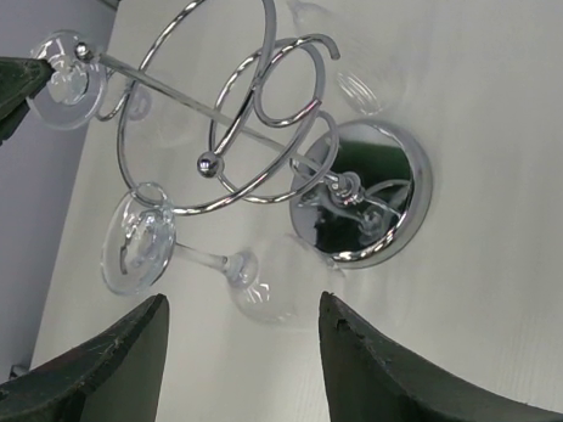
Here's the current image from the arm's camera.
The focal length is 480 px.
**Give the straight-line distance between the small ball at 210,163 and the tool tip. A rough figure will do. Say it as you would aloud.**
eleven centimetres

